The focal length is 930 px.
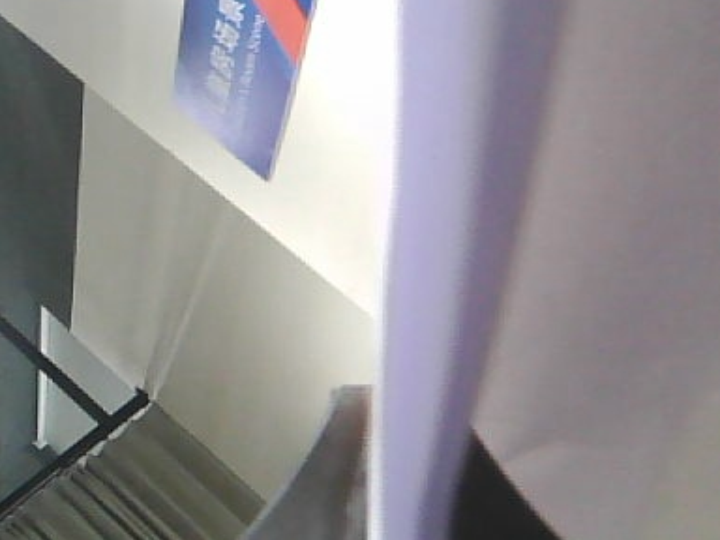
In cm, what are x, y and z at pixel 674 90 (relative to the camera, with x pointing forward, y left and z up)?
(27.4, -9.4, 5.4)

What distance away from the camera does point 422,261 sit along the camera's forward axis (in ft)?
0.634

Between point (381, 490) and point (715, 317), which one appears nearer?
point (381, 490)

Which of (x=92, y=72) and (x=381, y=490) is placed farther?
(x=92, y=72)

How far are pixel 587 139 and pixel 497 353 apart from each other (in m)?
0.082

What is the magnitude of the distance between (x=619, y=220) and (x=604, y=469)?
116mm

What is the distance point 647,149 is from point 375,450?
0.694ft

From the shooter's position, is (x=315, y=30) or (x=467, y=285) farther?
(x=315, y=30)

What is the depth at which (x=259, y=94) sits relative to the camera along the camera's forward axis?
5.896 feet

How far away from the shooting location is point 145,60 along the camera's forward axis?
1.946 metres

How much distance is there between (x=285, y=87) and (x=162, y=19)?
1.043 feet

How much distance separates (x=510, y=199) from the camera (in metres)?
0.259

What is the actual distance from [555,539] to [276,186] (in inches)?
72.80

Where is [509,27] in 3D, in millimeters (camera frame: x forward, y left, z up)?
(207, -34, 55)

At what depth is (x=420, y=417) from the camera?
112 mm

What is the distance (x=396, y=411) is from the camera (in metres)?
0.113

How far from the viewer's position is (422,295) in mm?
144

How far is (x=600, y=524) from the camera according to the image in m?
0.378

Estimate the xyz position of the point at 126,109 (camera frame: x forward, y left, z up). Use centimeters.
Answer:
(205.4, 51.6, 35.6)

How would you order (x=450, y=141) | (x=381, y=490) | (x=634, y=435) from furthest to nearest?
1. (x=634, y=435)
2. (x=450, y=141)
3. (x=381, y=490)

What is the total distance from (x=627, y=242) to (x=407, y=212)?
0.134 m

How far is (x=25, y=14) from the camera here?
6.930 ft

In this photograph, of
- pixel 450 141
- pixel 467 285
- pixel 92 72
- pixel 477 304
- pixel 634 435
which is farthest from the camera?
pixel 92 72
